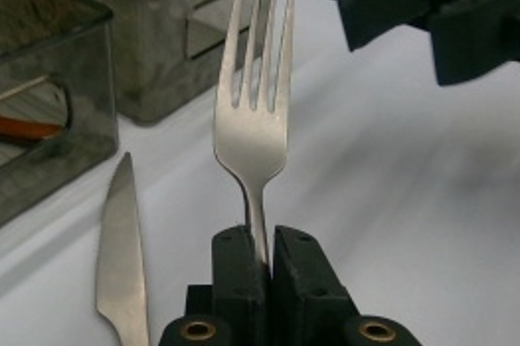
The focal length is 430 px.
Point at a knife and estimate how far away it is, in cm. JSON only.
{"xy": [119, 271], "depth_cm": 18.8}
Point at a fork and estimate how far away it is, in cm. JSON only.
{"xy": [250, 119], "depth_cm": 13.0}
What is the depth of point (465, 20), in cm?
11.9
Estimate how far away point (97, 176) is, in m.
0.230
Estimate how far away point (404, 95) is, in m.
0.322
